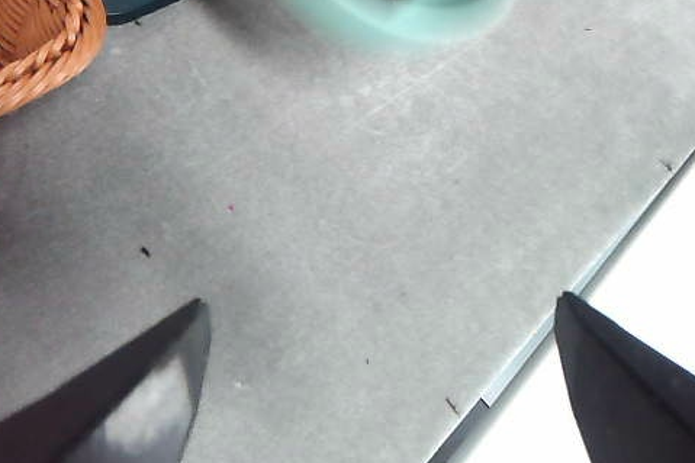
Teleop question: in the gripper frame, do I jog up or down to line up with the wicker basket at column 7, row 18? up
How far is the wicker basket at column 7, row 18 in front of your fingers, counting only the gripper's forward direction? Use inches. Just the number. 7.5
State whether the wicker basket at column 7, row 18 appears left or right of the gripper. left
